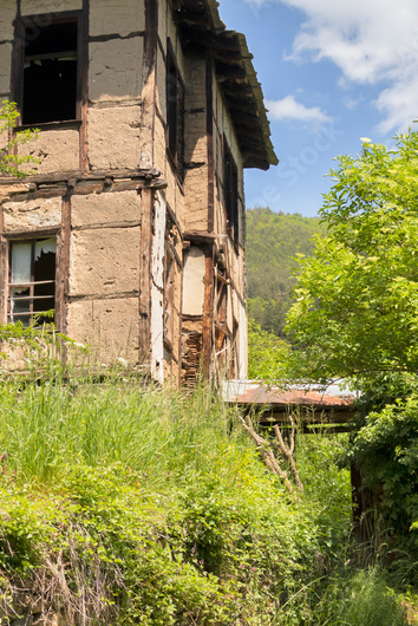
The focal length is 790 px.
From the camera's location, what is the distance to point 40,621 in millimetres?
4246

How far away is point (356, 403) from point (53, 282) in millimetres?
4609

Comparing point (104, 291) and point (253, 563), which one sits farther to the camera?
point (104, 291)

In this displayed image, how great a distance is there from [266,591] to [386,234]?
3.30m

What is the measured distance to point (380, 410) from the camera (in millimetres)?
10969

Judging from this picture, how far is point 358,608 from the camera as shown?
6.84 m

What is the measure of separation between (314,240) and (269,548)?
468 centimetres

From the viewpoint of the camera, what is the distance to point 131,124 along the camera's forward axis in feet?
35.2

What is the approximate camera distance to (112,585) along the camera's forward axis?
15.2 ft

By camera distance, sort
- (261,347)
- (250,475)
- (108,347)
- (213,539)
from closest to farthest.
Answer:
1. (213,539)
2. (250,475)
3. (108,347)
4. (261,347)

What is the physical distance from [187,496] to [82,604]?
151cm

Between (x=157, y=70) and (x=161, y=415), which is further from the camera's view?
(x=157, y=70)

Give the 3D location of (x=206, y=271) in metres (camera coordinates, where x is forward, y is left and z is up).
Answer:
(12.57, 0.05, 0.65)

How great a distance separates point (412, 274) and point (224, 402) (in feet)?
7.00

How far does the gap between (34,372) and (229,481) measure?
1868 millimetres

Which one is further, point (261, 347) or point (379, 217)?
point (261, 347)

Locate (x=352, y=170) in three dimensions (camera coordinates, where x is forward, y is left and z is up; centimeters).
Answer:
(812, -144, 142)

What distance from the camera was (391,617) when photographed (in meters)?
6.90

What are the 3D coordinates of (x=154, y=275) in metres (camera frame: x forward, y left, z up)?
(10.52, 0.73, 0.48)

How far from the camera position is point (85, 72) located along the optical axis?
11.0 m

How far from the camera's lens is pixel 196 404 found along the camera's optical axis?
23.6 feet

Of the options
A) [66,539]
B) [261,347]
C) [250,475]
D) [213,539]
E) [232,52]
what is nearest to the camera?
[66,539]

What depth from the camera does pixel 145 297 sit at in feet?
33.6
